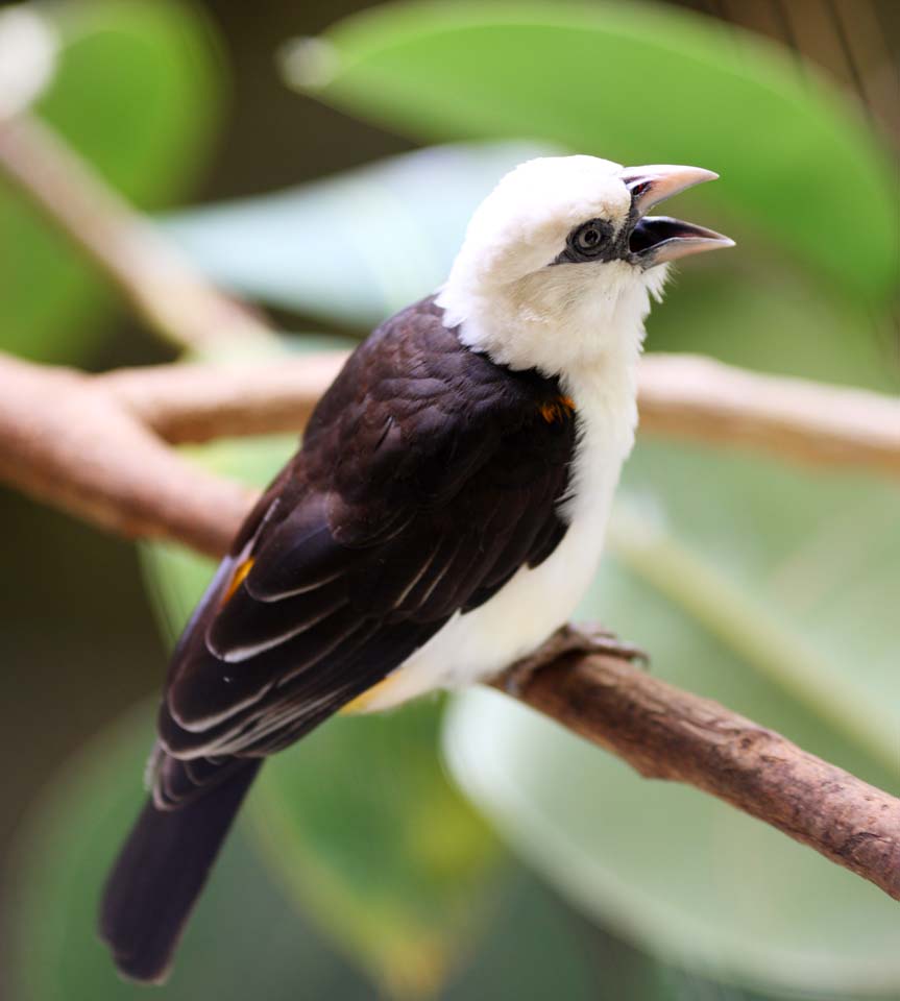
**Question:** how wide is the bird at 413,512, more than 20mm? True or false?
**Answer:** True

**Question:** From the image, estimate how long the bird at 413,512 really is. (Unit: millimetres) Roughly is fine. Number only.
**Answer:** 175

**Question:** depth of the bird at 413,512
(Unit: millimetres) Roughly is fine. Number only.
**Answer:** 381

